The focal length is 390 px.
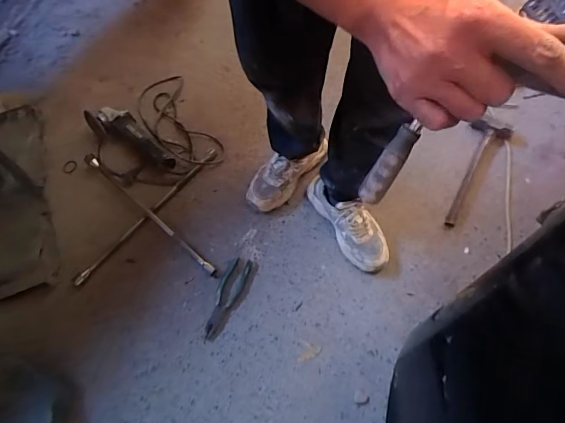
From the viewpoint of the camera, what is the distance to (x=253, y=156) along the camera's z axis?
113.1cm

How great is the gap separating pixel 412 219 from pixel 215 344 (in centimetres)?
58.6

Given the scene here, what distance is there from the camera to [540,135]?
3.693 ft

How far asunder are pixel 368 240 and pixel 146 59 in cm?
92.5

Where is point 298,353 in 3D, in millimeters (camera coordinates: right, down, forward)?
(38, 330, 912)

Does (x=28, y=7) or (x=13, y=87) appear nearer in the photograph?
(x=13, y=87)

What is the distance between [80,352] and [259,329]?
42.2 centimetres

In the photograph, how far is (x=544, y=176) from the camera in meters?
1.069

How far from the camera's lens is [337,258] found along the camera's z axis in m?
0.997

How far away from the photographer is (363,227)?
0.942 metres

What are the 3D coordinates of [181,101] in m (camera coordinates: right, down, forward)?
(-0.312, -0.340, 1.213)

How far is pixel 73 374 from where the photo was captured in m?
0.895

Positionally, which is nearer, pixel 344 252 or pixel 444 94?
pixel 444 94

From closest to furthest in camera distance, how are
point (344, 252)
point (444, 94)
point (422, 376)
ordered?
1. point (444, 94)
2. point (422, 376)
3. point (344, 252)

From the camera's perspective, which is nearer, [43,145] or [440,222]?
[440,222]

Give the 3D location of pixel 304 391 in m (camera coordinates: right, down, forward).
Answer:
(0.049, 0.406, 0.884)

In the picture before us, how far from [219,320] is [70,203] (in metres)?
0.530

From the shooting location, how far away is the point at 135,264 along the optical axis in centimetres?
102.7

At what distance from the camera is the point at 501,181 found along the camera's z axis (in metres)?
1.061

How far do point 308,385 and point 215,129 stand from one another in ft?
2.455

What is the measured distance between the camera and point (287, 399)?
87.7 centimetres

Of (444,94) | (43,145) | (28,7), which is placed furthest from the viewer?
(28,7)

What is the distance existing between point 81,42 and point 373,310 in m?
1.235
